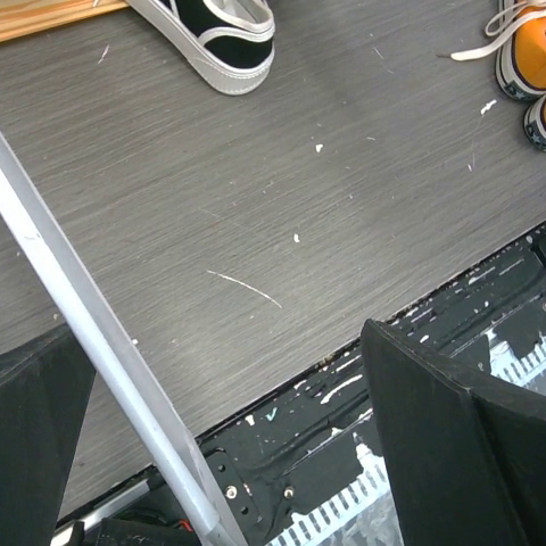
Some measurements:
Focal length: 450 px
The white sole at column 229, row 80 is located 14 inches from the end effector's fingertips.
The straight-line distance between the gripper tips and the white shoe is 14 inches.
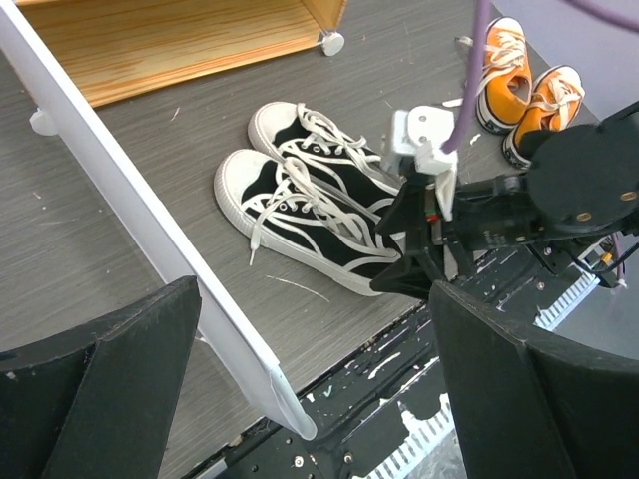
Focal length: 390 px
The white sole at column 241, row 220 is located 12 inches from the end effector's fingertips.
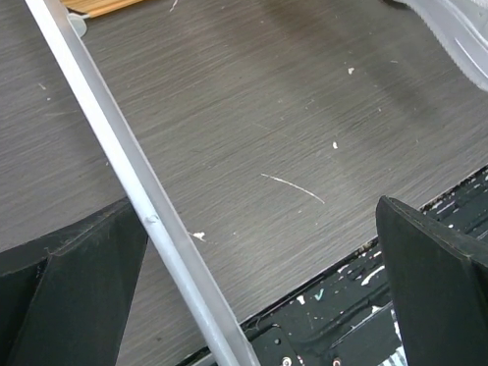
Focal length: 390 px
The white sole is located 12 inches from the end effector's fingertips.
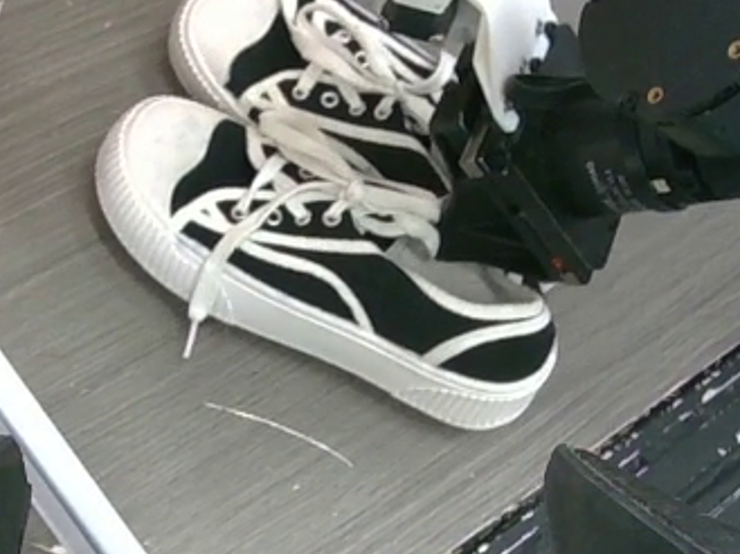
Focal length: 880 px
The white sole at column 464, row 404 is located 12 inches from the end effector's fingertips.
